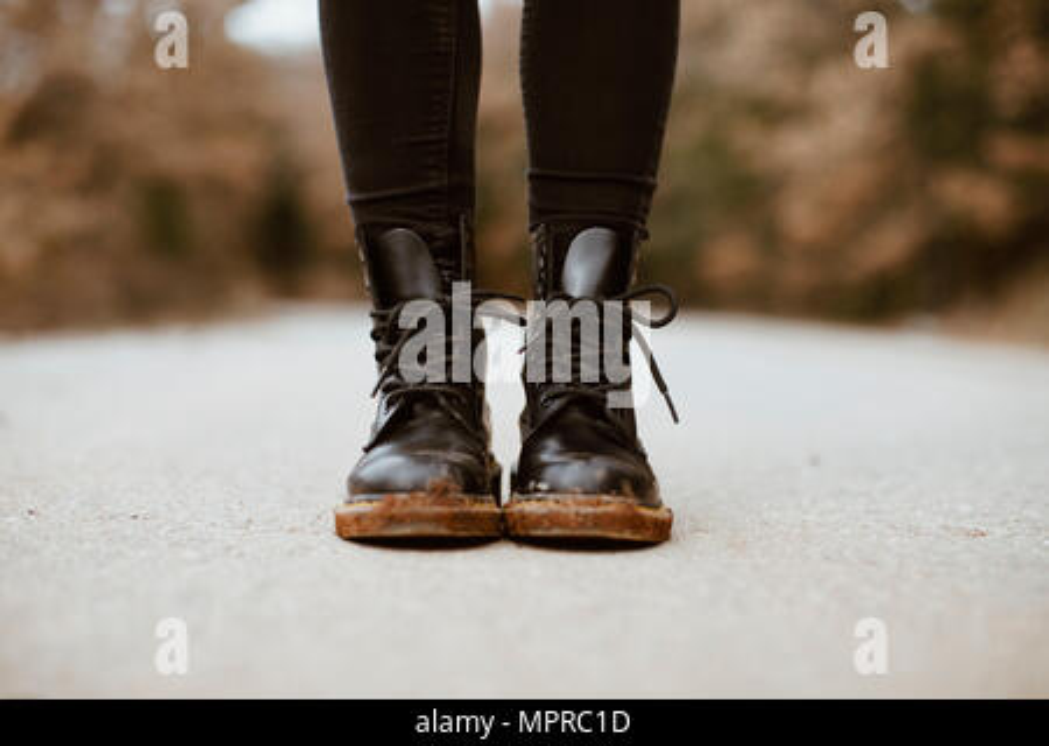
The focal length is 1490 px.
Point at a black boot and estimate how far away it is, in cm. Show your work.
Location: (576, 411)
Edge pixels: (583, 537), (586, 229)
Apparent size = √((586 - 583)² + (537 - 229)²) = 308 px
Real size ≈ 20.2 cm
Depth = focal length · real size / apparent size = 1490 · 20.2 / 308 = 97.7 cm
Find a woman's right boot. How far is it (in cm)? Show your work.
Location: (418, 413)
Edge pixels: (411, 231), (427, 537)
Apparent size = √((427 - 411)² + (537 - 231)²) = 306 px
Real size ≈ 20.0 cm
Depth = focal length · real size / apparent size = 1490 · 20.0 / 306 = 97.4 cm
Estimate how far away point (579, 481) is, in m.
0.951
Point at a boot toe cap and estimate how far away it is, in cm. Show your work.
Location: (416, 474)
Edge pixels: (348, 479), (486, 474)
Apparent size = √((486 - 348)² + (479 - 474)²) = 138 px
Real size ≈ 8.8 cm
Depth = focal length · real size / apparent size = 1490 · 8.8 / 138 = 95.0 cm
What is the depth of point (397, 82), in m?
0.999
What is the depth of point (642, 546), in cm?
96.1
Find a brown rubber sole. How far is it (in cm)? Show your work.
Location: (586, 518)
Edge pixels: (504, 514), (672, 523)
Apparent size = √((672 - 504)² + (523 - 514)²) = 168 px
Real size ≈ 10.6 cm
Depth = focal length · real size / apparent size = 1490 · 10.6 / 168 = 94.0 cm
